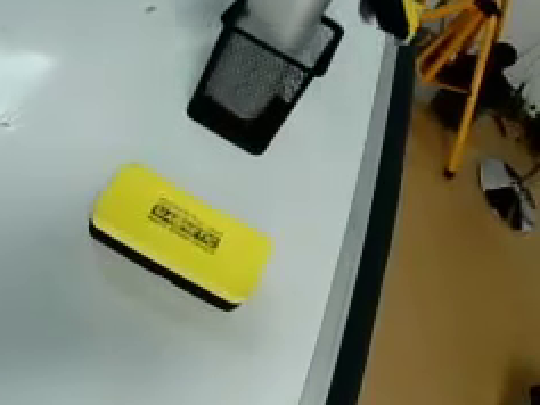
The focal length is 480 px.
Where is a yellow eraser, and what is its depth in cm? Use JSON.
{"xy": [149, 219], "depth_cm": 28.3}
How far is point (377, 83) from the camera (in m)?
0.52
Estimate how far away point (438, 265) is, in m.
1.52
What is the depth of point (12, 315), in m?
0.24
